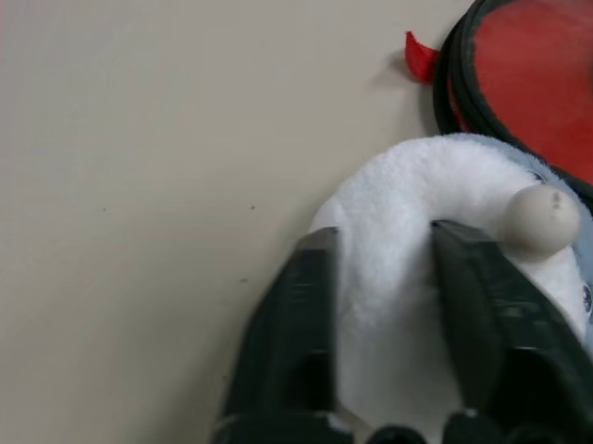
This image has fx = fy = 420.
The estimated width of the small fluffy grey-white rounded charm at [540, 224] is 1.4 centimeters.
Comparing the small grey-white plush toy at [471, 179] and the small fluffy grey-white rounded charm at [540, 224], the smaller distance from the camera belongs to the small fluffy grey-white rounded charm.
